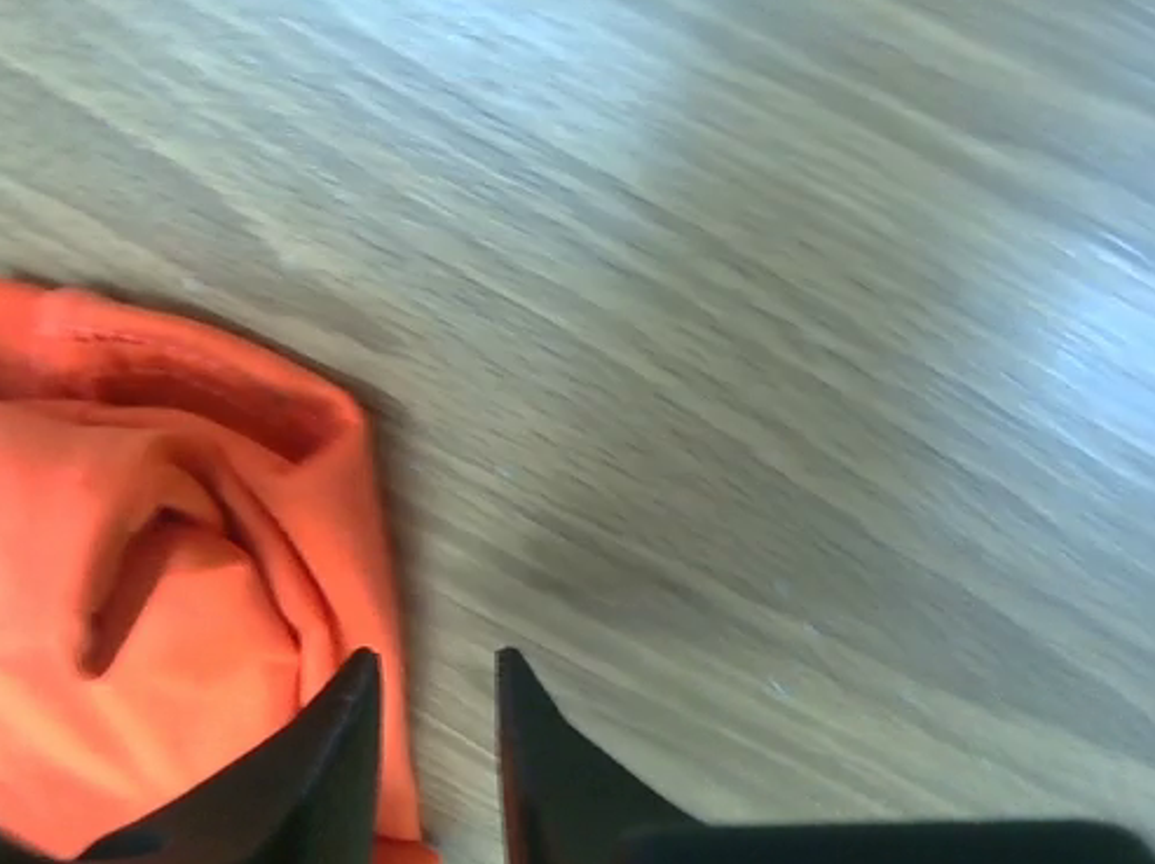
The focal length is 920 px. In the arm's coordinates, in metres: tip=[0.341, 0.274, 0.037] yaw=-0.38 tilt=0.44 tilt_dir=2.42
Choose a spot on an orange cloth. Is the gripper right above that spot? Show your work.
Orange cloth: pixel (26, 588)
Spot straight below the gripper: (488, 580)
Error right in the image ≈ -0.057 m
Error up in the image ≈ 0.016 m
Image right, in the arm's axes = (cos(yaw), sin(yaw)) = (cos(-0.38), sin(-0.38)) = (0.929, -0.371)
Image up, in the arm's axes = (-sin(yaw), cos(yaw)) = (0.371, 0.929)
Move = error right × image right + error up × image up = -0.057 × (0.929, -0.371) + 0.016 × (0.371, 0.929) = (-0.047, 0.036) m
Target = tip + move = (0.341, 0.274) + (-0.047, 0.036) = (0.294, 0.310) m
Length of the move = √((-0.047)² + 0.036²) = 0.059 m
Lined up (within 0.02 m)? 0.059 ≥ 0.02, so no
